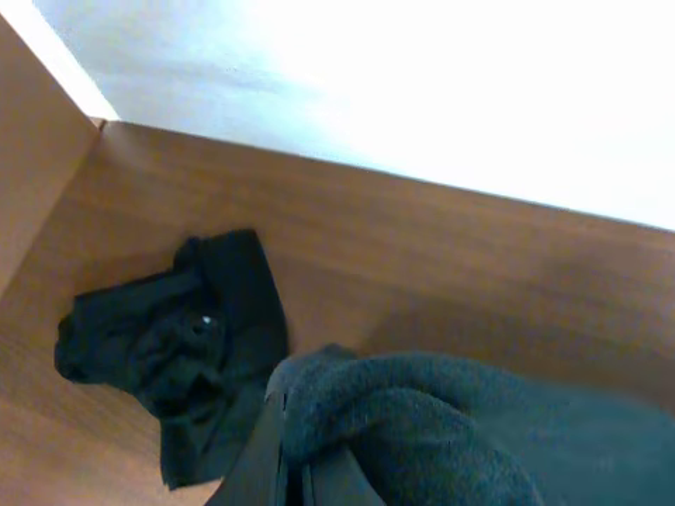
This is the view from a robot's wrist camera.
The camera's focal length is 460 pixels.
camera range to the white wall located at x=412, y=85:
18.3 in
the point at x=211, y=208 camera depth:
24.1 in
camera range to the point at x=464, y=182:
23.0 in
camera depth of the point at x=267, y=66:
19.7 in
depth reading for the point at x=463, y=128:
19.7 in
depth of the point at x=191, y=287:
20.7 in
